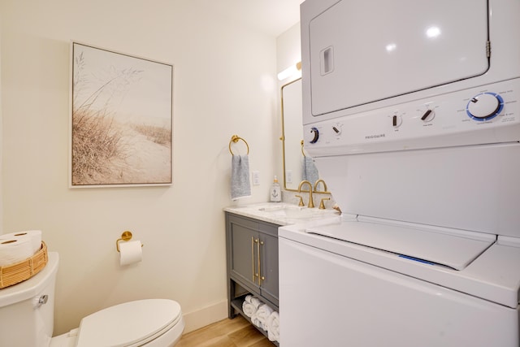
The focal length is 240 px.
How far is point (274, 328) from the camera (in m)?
1.579
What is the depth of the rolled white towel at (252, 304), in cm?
181.7
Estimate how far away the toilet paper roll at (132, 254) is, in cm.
153.1
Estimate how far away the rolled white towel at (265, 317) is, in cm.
167.8
